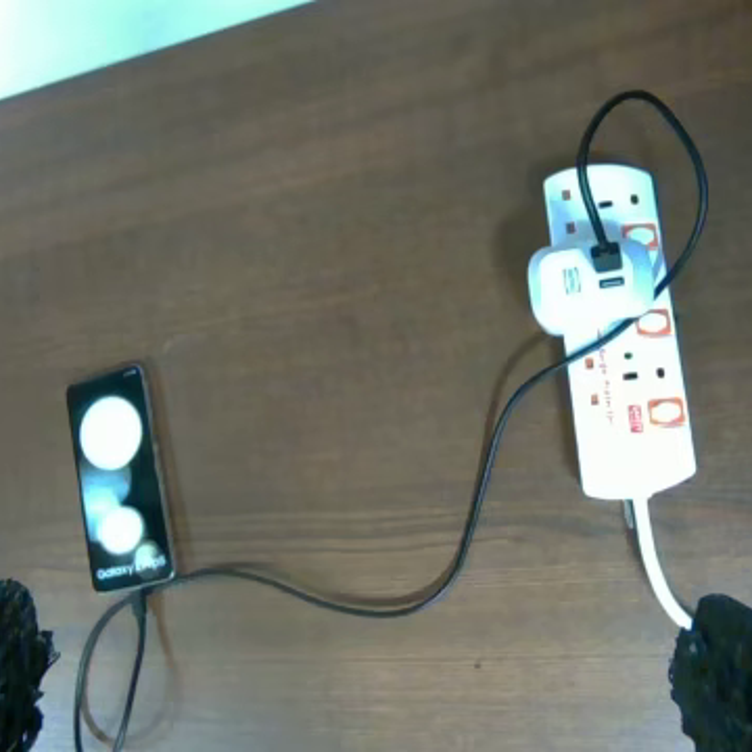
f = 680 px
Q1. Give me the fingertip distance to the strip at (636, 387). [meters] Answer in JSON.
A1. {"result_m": 0.351}

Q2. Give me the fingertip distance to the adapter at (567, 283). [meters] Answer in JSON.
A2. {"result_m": 0.330}

